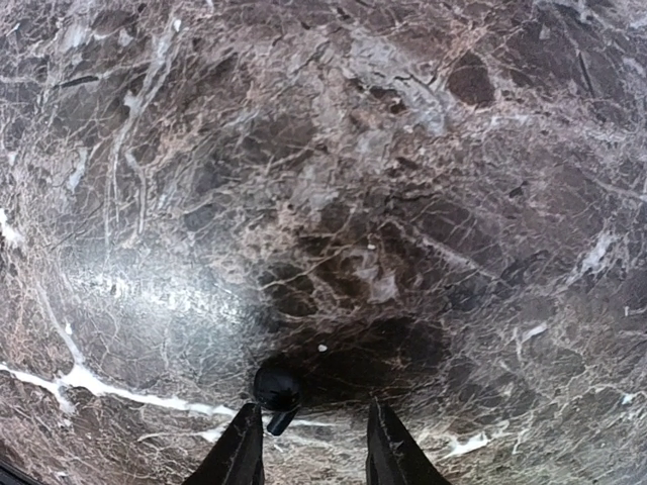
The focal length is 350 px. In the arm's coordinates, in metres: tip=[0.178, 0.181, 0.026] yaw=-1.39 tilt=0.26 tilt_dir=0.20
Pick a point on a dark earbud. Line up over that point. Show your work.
Dark earbud: pixel (277, 386)
Where the gripper would land: (315, 387)
Error right in the picture ≈ -0.012 m
Error up in the picture ≈ 0.006 m
Picture right, in the arm's axes = (cos(yaw), sin(yaw)) = (cos(-1.39), sin(-1.39)) = (0.180, -0.984)
Picture up, in the arm's axes = (-sin(yaw), cos(yaw)) = (0.984, 0.180)
Move = error right × picture right + error up × picture up = -0.012 × (0.180, -0.984) + 0.006 × (0.984, 0.180) = (0.004, 0.013) m
Goal = tip + move = (0.178, 0.181) + (0.004, 0.013) = (0.182, 0.194) m
Length of the move = √(0.004² + 0.013²) = 0.014 m
Lined up before the move (within 0.02 m)? 0.014 < 0.02, so yes
